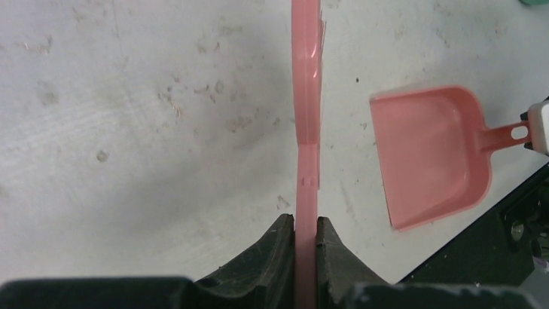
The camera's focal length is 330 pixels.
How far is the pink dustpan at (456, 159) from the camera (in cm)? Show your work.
Real size ≈ 14.9 cm
Edges: (443, 87), (465, 210)
Size in the image = √((465 - 443)² + (210 - 87)²) = 125 px
Depth = focal length × real size / size in the image = 330 × 14.9 / 125 = 39.3 cm
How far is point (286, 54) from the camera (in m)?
0.289
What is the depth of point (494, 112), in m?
0.437
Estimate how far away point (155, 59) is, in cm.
24.0
